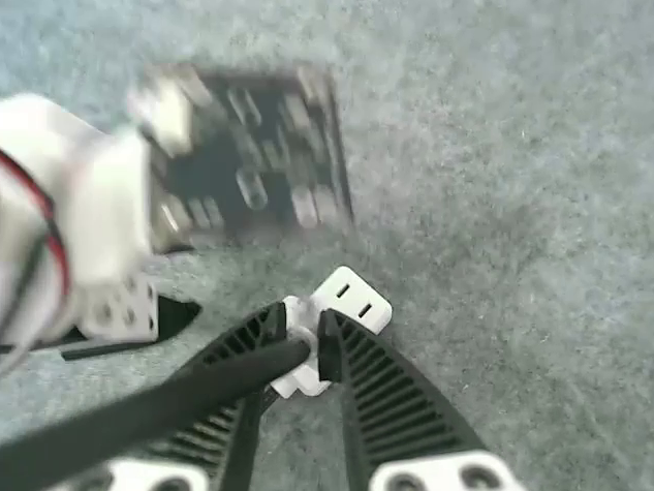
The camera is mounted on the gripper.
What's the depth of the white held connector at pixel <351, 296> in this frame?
The estimated depth of the white held connector at pixel <351, 296> from the camera is 19 cm.
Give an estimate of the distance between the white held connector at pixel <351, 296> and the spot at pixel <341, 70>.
The direct distance between the white held connector at pixel <351, 296> and the spot at pixel <341, 70> works out to 13 cm.
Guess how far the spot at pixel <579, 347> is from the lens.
Seen from the camera, the spot at pixel <579, 347> lies at a depth of 19 cm.
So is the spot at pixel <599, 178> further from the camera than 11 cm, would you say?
Yep.
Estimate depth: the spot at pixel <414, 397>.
Seen from the camera, the spot at pixel <414, 397> lies at a depth of 9 cm.
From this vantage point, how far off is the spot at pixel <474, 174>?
By my estimate, the spot at pixel <474, 174> is 22 cm from the camera.
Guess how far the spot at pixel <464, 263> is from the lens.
The distance between the lens and the spot at pixel <464, 263> is 21 cm.
